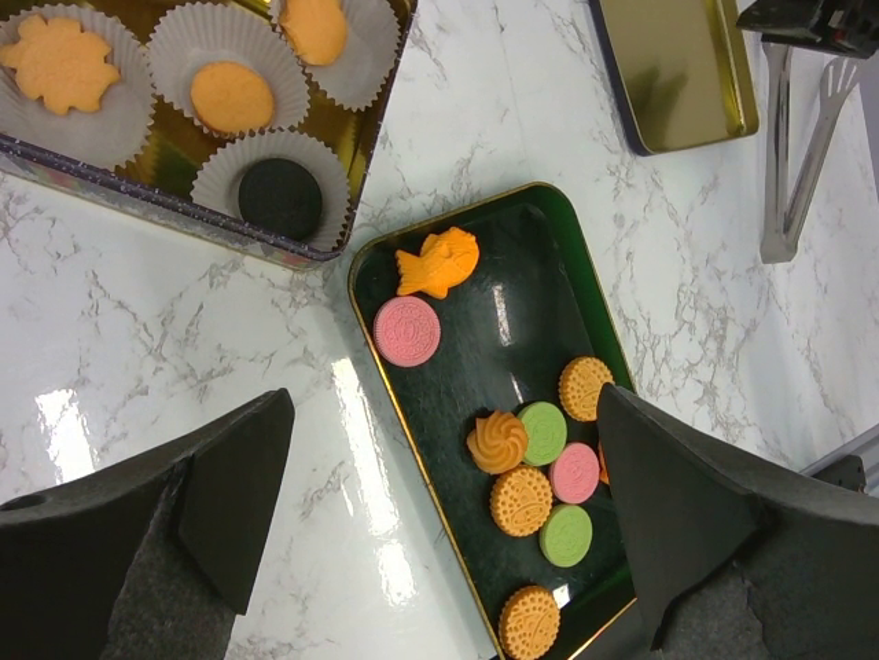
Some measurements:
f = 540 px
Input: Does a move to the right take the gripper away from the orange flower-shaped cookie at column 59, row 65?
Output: yes
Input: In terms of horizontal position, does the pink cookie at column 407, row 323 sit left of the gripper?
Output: yes
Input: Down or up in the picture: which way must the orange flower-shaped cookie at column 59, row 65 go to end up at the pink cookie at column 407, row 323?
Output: down
